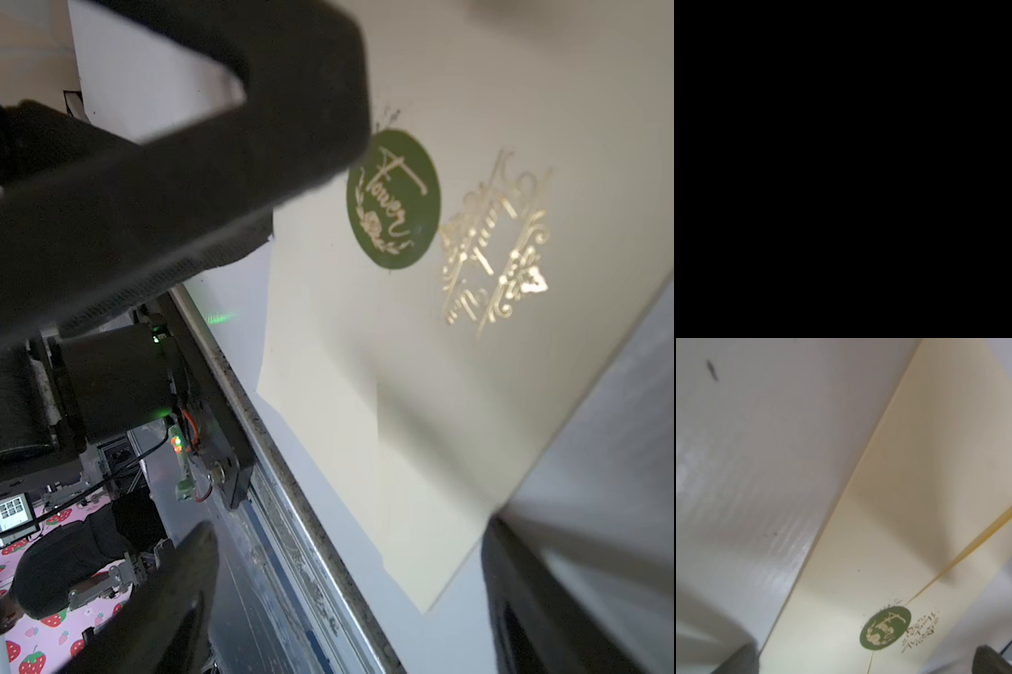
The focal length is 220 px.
How much reach is still needed along the approach axis to get level with the envelope seen at x=910, y=540 in inches?
1.2
Which way should you move, and how far in each direction, so you point directly at the envelope seen at x=910, y=540 in inches? Count right and down as positive.
0.8, -1.4
